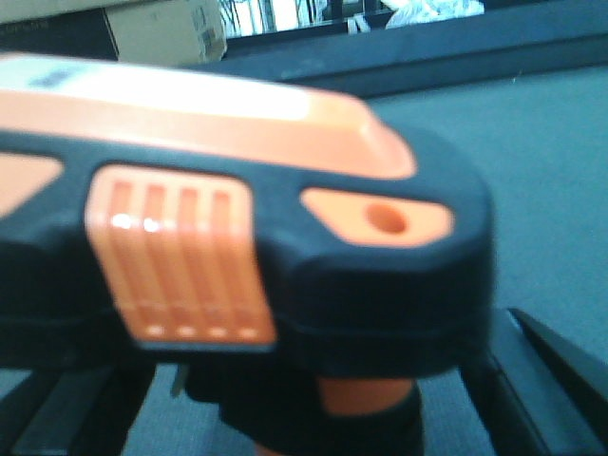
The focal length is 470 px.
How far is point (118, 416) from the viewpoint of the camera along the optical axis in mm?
85

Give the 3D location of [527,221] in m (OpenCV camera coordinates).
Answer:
(0.152, 0.006, 0.326)

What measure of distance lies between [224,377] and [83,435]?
2.4 cm

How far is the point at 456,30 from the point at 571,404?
584mm

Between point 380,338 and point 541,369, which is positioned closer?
point 380,338

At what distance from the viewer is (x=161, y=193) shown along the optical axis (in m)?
0.056

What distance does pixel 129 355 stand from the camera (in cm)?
5.9

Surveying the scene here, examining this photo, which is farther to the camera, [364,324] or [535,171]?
[535,171]

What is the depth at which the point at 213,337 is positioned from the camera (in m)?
0.059

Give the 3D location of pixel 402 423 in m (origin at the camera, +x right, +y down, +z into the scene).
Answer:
(0.017, 0.038, 0.084)

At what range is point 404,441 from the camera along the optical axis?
0.086 meters

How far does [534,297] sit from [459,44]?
0.415m

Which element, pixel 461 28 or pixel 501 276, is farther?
pixel 461 28

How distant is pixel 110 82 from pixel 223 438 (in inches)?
7.34

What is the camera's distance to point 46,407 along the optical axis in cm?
7.2

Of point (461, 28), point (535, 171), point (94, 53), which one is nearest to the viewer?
point (535, 171)

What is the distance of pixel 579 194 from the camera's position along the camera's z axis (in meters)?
0.346

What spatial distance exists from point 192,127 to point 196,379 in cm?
4.7

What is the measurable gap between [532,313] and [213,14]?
69.6 centimetres

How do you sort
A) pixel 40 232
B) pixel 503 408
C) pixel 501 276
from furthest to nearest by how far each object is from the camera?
pixel 501 276 → pixel 503 408 → pixel 40 232

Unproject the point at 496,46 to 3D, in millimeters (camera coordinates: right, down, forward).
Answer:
(233, -206, 583)

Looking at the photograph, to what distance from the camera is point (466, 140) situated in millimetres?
459

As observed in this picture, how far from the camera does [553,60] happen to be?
59.1 centimetres
